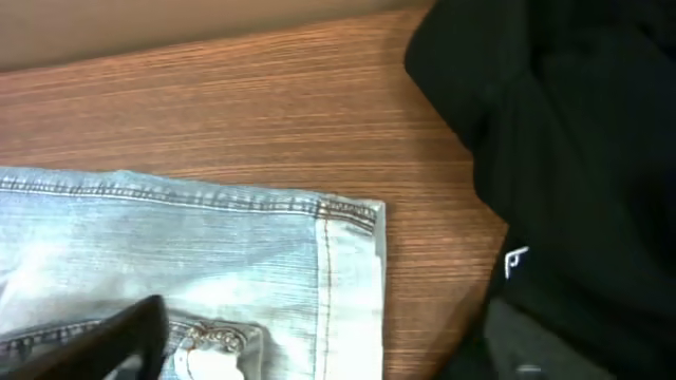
> How far does the camera sit from point <651, 29>? Report lengths in centimeters.
17.6 cm.
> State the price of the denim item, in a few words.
Can't tell from the photo
> Report the depth value at the black garment at <571, 137>. Report lengths in centimeters.
15.3 cm.
> Give me the range from the camera to point <72, 326>. Report lengths in centimeters.
19.1 cm.
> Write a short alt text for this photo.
Light blue denim and black fabric on a wooden surface
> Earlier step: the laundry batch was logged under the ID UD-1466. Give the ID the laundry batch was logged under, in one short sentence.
The laundry batch was logged under UD-1466.
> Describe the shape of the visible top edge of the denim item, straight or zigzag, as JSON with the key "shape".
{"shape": "straight"}
